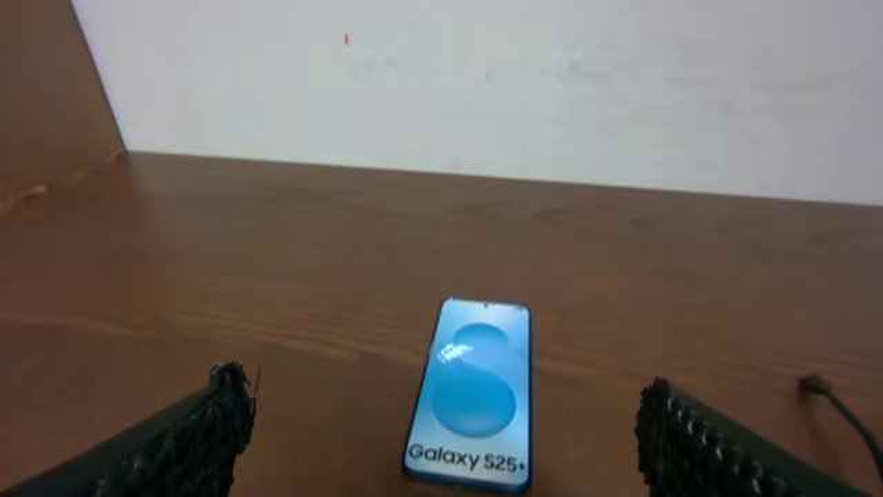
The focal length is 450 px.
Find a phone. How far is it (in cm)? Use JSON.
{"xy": [467, 446], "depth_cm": 26.3}
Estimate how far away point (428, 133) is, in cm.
59.2
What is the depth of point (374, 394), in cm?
30.3
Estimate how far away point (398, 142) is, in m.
0.604
